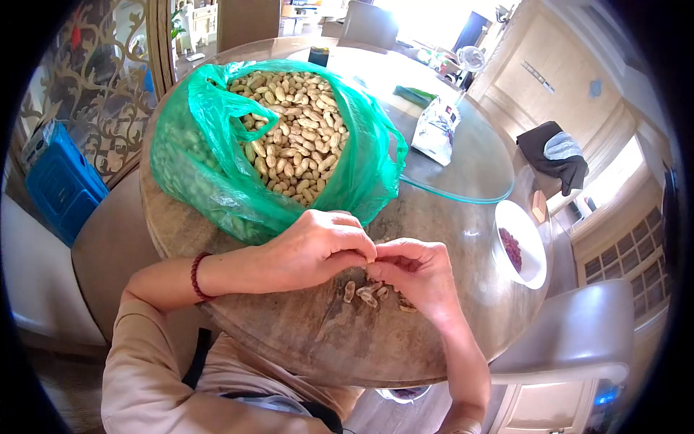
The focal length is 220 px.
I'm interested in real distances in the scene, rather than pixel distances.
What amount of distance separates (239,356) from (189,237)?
304 millimetres

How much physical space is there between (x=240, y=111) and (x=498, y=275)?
52.0 cm

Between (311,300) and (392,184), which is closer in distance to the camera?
(311,300)

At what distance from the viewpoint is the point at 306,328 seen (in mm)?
252

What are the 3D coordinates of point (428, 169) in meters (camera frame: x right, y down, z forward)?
(0.191, -0.113, 0.442)

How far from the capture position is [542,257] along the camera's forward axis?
35.0 cm

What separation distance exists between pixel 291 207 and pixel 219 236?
4.89 inches

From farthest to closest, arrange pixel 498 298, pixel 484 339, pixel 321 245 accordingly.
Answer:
pixel 498 298
pixel 484 339
pixel 321 245

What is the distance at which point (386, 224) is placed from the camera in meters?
0.358

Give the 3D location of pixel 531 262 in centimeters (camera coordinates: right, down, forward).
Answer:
(43.7, 9.1, 36.2)

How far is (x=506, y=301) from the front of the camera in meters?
0.342

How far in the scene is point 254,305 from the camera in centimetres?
25.0

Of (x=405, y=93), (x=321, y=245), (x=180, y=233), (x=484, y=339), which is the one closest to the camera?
(x=321, y=245)

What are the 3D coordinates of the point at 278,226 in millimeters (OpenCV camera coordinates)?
(-67, 4, 235)

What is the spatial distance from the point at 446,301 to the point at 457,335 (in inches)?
2.10

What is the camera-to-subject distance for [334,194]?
27.2 cm

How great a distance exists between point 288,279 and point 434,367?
0.258 m

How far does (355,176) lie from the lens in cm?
27.2

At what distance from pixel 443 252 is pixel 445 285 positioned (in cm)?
3.4

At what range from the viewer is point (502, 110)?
1.591 meters

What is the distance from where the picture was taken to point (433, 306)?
20.3 cm

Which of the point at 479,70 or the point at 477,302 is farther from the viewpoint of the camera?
the point at 479,70
